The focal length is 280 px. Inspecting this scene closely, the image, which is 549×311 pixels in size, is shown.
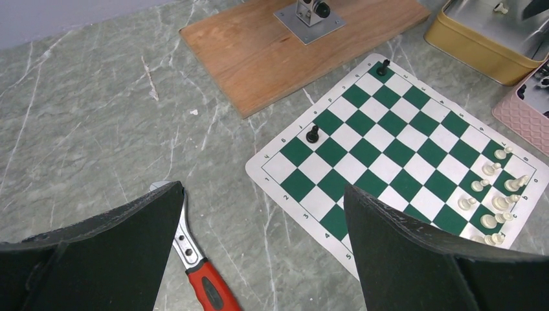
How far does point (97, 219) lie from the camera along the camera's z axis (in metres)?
0.093

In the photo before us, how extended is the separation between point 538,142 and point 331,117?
322mm

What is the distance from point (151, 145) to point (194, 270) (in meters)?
0.194

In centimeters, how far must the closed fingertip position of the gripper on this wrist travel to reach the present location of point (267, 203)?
24.0

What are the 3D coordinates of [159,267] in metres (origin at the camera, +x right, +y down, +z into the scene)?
(-0.050, 0.048, 0.120)

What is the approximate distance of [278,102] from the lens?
1.499 feet

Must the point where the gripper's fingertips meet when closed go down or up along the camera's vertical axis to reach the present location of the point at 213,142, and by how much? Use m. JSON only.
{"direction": "up", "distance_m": 0.039}

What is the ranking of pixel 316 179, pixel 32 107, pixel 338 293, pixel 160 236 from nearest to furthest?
pixel 160 236, pixel 338 293, pixel 316 179, pixel 32 107

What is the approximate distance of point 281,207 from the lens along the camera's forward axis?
382mm

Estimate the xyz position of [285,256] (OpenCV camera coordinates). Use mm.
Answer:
(15, 126, 356)

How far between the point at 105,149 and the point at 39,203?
0.106 m

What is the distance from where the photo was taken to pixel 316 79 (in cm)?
47.8

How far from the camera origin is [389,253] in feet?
0.295

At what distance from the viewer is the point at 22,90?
0.448m

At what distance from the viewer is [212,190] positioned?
39.0 cm

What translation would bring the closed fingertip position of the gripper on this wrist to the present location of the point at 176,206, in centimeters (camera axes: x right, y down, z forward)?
(-4.3, 0.7, -1.0)

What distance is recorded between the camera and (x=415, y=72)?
0.495 meters

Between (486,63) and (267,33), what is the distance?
1.276ft

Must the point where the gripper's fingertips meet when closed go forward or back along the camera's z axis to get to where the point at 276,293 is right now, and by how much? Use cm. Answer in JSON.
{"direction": "forward", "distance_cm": 18.9}

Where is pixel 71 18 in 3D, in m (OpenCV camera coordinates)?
(-0.364, -0.250, 0.497)

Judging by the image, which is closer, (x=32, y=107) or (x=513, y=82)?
(x=32, y=107)

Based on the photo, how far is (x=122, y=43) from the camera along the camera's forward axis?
0.499 metres

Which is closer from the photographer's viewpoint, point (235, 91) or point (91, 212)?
point (91, 212)

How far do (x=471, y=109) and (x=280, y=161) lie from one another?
0.340 metres

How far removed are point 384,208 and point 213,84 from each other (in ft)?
1.357

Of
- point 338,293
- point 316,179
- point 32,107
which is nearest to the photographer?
point 338,293

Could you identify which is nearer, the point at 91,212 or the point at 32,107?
the point at 91,212
